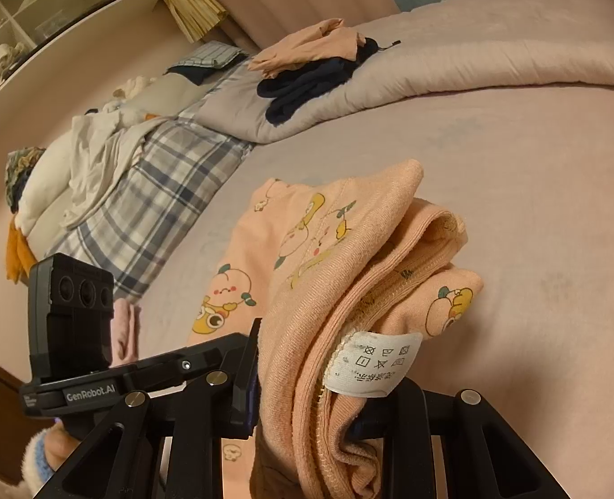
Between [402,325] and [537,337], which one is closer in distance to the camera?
[402,325]

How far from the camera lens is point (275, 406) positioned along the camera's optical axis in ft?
0.212

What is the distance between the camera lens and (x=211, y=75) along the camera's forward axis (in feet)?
2.695

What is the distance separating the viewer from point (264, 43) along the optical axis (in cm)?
94.6

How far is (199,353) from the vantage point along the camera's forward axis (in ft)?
0.381

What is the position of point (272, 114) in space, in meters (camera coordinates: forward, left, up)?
(0.592, 0.076, 0.306)

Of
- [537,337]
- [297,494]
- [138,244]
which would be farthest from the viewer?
[138,244]

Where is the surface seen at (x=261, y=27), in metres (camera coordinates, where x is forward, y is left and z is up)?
(0.883, 0.178, 0.905)

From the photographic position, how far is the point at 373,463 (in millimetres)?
70

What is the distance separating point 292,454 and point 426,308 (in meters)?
0.057

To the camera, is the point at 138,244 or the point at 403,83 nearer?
the point at 403,83

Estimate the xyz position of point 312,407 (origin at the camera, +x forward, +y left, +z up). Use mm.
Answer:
(66, -2, -41)

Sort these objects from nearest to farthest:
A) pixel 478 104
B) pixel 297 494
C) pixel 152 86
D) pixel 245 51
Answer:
pixel 297 494, pixel 478 104, pixel 152 86, pixel 245 51

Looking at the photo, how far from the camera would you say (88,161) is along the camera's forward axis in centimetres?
55.6

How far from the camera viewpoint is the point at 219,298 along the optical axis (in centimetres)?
14.2

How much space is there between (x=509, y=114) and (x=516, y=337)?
0.997ft

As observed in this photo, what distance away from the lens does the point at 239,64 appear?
0.857 metres

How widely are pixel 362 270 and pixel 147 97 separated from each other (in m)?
0.944

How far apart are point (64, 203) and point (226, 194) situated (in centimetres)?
46.8

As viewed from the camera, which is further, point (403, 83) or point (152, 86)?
point (152, 86)

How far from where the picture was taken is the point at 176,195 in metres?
0.570

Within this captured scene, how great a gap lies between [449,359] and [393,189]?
153 mm

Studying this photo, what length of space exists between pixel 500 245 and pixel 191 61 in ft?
3.559
